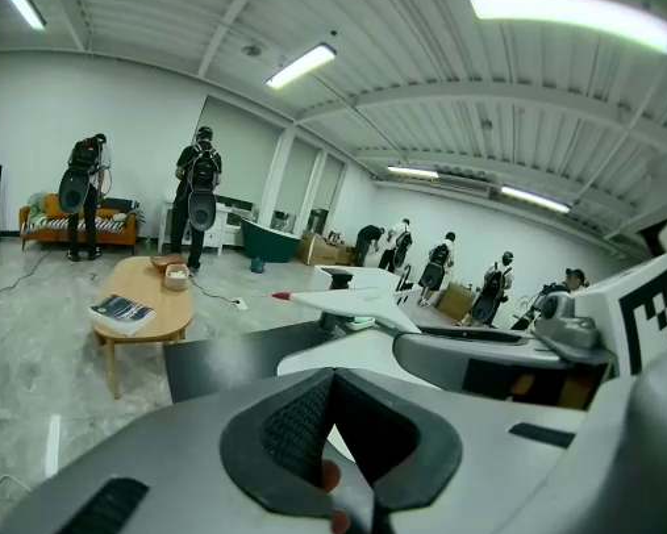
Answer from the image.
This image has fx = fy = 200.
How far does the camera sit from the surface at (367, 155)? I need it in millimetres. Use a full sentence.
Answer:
Measured from the camera, the surface at (367, 155) is 4163 millimetres away.
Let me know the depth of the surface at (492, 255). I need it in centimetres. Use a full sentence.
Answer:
The distance between the lens and the surface at (492, 255) is 348.9 centimetres.
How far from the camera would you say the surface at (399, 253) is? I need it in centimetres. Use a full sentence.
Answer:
The surface at (399, 253) sits 385.0 centimetres from the camera.
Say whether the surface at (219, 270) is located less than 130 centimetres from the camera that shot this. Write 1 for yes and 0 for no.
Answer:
0
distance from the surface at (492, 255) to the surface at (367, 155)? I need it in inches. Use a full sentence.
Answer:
The surface at (367, 155) lies at a distance from the surface at (492, 255) of about 136.0 inches.
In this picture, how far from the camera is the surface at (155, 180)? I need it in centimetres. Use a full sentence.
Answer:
Looking through the camera, the surface at (155, 180) is about 225.7 centimetres away.
